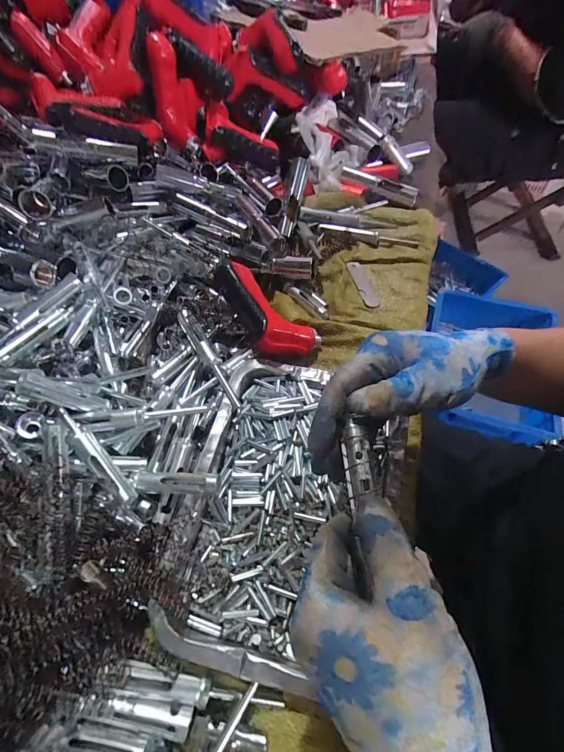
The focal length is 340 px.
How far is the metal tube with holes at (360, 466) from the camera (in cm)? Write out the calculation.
Opposite edges: (346, 420), (357, 507)
Physical size ≈ 5.4 cm
Size in pixels = √((357 - 346)² + (507 - 420)²) = 88 px
Depth = focal length × physical size / size in pixels = 340 × 5.4 / 88 = 20.9 cm
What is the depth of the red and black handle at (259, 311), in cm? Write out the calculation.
Opposite edges: (214, 272), (306, 358)
Physical size ≈ 13.7 cm
Size in pixels = √((306 - 214)² + (358 - 272)²) = 126 px
Depth = focal length × physical size / size in pixels = 340 × 13.7 / 126 = 37.0 cm
